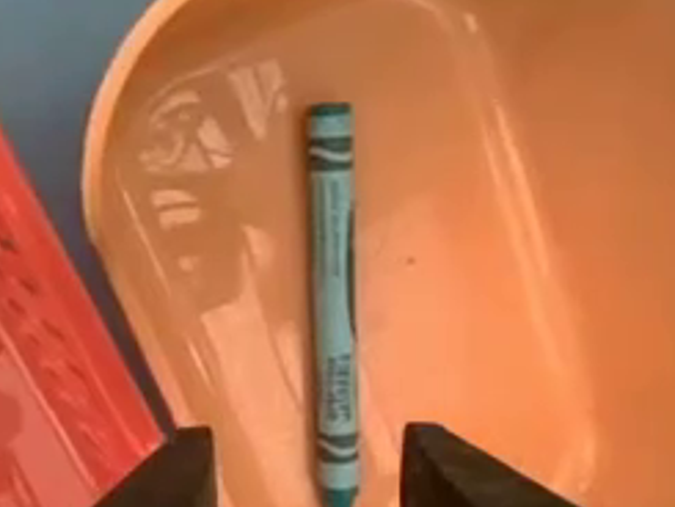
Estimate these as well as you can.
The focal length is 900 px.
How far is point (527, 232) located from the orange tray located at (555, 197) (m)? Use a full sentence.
The distance separating point (527, 232) and the orange tray located at (555, 197) is roughly 0.010m.
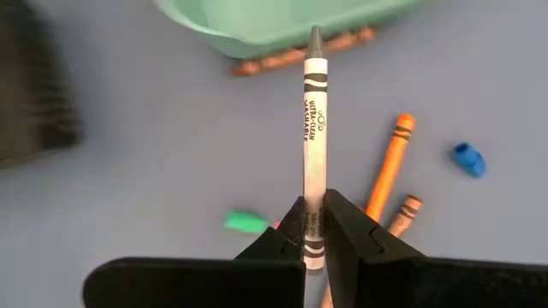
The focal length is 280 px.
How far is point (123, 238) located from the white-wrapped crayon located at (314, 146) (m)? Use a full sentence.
The distance separating point (123, 238) and the white-wrapped crayon located at (314, 146) is roughly 0.146m.
